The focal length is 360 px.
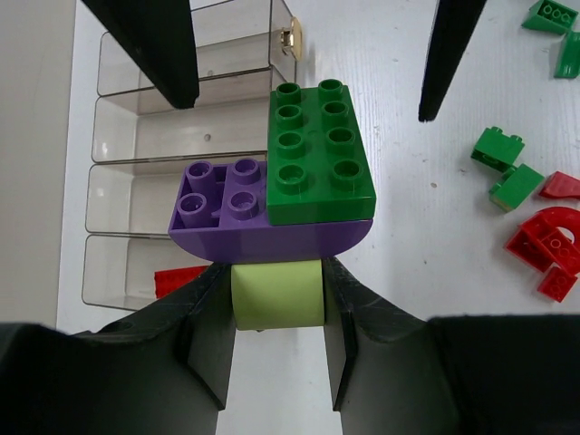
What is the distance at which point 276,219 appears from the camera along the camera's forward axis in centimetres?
10.6

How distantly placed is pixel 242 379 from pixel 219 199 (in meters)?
0.31

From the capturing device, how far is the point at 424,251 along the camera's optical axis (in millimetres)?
322

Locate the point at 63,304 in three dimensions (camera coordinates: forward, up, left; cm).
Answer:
(48.4, -11.4, 31.5)

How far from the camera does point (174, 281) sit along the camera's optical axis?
39.4 cm

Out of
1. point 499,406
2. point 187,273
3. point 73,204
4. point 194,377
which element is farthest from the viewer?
point 73,204

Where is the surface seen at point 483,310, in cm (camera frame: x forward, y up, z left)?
(30.1, -7.5, -16.4)

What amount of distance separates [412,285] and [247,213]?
25.5 cm

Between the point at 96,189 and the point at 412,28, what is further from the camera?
the point at 96,189

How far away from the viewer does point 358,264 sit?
0.34 metres

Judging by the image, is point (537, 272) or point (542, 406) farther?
point (537, 272)

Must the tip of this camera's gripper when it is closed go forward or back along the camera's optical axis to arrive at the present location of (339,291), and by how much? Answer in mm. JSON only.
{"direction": "back", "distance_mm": 50}

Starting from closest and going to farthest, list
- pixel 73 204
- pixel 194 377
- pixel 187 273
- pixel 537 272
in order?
pixel 194 377 < pixel 537 272 < pixel 187 273 < pixel 73 204

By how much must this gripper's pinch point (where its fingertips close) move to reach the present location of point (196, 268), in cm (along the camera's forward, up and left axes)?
(23.7, -3.4, 9.9)

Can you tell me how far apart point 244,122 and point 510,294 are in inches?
12.29

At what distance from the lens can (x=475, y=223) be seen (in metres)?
0.31

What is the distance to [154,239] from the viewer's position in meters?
0.43

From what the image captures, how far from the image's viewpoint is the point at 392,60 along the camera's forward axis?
346 mm

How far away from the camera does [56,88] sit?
0.49 meters

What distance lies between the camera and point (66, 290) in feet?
1.59

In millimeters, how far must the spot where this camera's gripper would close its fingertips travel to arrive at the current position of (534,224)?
224

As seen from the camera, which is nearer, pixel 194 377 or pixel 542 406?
pixel 542 406

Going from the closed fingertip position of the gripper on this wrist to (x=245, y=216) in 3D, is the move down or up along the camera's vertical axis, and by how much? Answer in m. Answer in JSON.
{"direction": "up", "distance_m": 0.018}

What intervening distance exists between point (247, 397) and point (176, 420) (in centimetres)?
33.4

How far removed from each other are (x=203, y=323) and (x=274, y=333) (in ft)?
0.97

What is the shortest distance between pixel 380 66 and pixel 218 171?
11.21 inches

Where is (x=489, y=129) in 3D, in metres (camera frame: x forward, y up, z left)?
(0.283, 0.075, -0.159)
